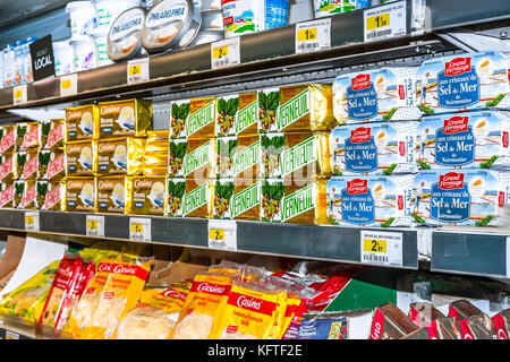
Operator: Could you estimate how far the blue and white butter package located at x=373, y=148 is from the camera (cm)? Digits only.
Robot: 113
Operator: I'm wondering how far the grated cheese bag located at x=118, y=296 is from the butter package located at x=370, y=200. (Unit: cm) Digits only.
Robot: 61
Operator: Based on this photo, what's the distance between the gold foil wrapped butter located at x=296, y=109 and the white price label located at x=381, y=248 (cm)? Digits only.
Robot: 26
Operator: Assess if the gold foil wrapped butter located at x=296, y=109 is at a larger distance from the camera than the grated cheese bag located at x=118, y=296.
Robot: Nope
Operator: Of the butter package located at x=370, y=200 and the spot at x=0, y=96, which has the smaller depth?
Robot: butter package located at x=370, y=200
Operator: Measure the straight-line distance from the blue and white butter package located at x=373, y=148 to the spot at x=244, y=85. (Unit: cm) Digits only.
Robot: 49
